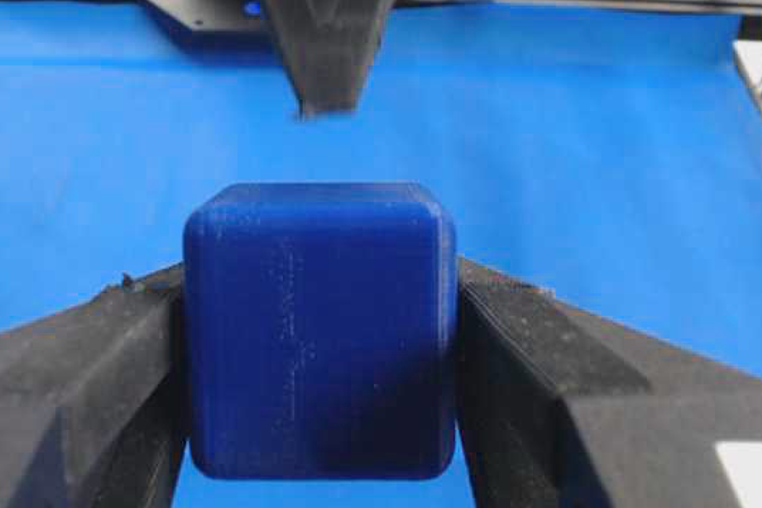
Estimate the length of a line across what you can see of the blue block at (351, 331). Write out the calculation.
True size ≈ 3.7 cm
Edges: (188, 331), (454, 331)
Size in pixels = 454 - 188 = 266 px
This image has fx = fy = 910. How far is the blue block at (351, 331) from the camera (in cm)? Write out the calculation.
Distance from the camera = focal length * true size / size in pixels = 910 * 3.7 / 266 = 12.7 cm
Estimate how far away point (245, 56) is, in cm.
56.5
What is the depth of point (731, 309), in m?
0.457
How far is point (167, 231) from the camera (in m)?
0.471
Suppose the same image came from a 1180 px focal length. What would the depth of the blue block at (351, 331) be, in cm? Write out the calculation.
Distance from the camera = focal length * true size / size in pixels = 1180 * 3.7 / 266 = 16.4 cm
